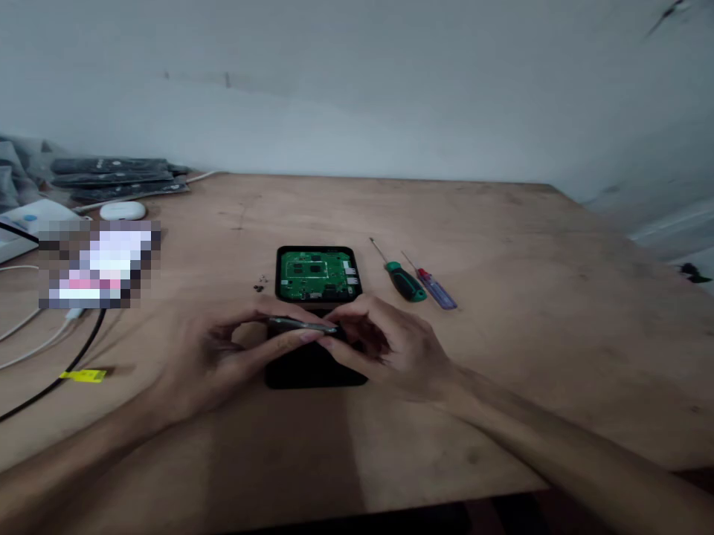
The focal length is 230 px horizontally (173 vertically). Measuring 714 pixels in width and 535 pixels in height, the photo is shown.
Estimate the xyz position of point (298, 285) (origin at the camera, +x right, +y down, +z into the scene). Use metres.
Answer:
(-0.077, 0.032, 0.297)

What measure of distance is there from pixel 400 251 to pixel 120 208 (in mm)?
442

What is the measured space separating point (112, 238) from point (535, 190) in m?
0.836

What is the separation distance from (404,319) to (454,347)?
0.496 feet

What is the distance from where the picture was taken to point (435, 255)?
15.99 inches

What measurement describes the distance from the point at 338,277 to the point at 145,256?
287 millimetres

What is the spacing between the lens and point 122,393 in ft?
0.599

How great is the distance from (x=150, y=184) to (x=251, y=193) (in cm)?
16.5

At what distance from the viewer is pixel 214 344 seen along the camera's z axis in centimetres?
14.8

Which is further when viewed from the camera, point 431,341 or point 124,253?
point 124,253

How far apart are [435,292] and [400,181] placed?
35.7 centimetres

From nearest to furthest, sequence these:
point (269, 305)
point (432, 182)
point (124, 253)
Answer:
1. point (269, 305)
2. point (124, 253)
3. point (432, 182)

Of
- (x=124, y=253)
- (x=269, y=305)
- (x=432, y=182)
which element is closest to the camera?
(x=269, y=305)

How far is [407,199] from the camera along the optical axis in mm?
501

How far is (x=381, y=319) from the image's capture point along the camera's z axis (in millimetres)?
192

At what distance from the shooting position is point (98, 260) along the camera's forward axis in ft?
0.795

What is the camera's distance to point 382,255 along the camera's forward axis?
0.378 meters

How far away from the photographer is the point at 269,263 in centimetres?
31.7

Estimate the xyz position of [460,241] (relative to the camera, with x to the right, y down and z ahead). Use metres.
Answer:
(0.172, -0.059, 0.445)

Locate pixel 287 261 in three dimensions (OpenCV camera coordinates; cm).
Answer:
(-9.8, -1.1, 31.8)

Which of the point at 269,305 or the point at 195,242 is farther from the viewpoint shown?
the point at 195,242

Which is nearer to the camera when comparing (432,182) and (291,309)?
(291,309)

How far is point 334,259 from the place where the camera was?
0.340 meters
